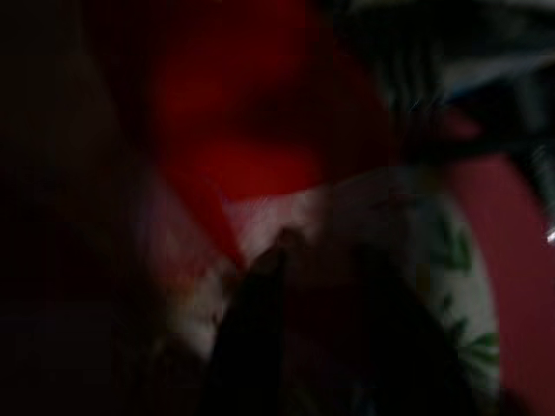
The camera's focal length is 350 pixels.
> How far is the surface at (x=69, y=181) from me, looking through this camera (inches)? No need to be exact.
4 in or so.
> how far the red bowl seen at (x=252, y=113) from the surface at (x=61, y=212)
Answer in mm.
My estimate is 64 mm.
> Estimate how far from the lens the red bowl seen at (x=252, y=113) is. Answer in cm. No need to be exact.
About 10 cm.
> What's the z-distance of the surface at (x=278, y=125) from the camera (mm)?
Approximately 104 mm.
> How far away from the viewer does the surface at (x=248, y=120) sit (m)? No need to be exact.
Close to 0.10 m.
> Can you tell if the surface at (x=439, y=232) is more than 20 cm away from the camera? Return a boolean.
False
